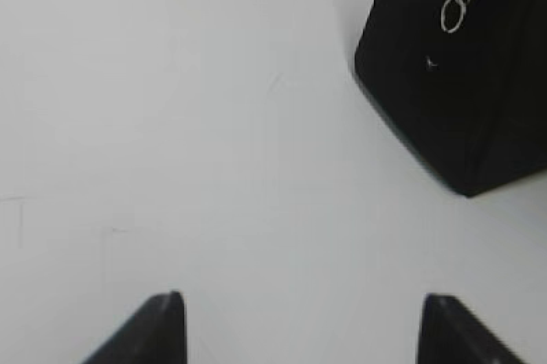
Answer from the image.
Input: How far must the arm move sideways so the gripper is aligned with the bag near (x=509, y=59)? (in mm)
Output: right: 115 millimeters
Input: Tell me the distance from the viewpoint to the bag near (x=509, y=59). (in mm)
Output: approx. 372 millimeters
